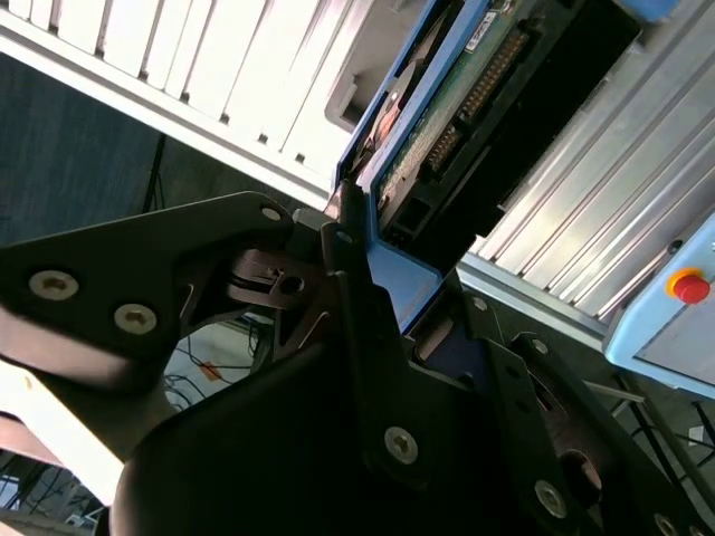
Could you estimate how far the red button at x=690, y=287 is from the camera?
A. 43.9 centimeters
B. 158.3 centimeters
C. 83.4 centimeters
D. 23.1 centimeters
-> A
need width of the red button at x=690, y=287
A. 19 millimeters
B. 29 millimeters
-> B
